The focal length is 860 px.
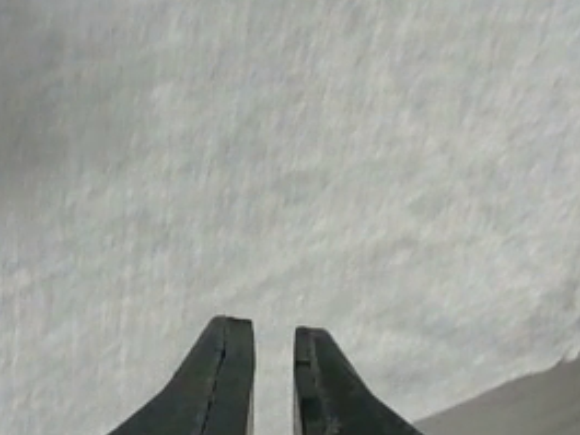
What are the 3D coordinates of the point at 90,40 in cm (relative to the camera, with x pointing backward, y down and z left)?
(-17.7, -3.6, 4.1)

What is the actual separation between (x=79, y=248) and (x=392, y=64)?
0.300 ft

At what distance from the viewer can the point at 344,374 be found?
0.362 feet

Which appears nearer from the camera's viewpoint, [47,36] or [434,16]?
[47,36]

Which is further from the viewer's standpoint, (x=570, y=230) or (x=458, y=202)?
(x=570, y=230)

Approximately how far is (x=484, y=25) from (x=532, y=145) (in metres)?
0.055

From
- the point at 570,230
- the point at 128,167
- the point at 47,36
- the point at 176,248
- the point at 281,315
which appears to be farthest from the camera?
the point at 570,230

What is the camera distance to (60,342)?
8.55 inches

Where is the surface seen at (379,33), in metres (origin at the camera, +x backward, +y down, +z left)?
(-0.215, -0.046, -0.022)

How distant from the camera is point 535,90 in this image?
0.258 metres

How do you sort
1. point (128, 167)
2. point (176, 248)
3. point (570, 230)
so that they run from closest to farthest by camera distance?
point (128, 167), point (176, 248), point (570, 230)

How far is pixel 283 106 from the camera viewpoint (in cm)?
21.1

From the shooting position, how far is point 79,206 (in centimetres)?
19.8

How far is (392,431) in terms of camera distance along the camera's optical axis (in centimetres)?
9.0

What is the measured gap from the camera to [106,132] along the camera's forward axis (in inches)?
7.50

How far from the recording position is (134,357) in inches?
9.16

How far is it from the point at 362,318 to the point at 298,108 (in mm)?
87

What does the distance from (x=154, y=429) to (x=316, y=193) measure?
14.6 cm

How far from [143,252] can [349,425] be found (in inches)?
5.12

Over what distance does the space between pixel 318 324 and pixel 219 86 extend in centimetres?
9.3

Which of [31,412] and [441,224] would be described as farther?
[441,224]

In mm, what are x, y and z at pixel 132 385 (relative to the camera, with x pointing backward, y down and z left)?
(-239, 47, 44)

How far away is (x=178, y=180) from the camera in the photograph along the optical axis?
0.207 meters
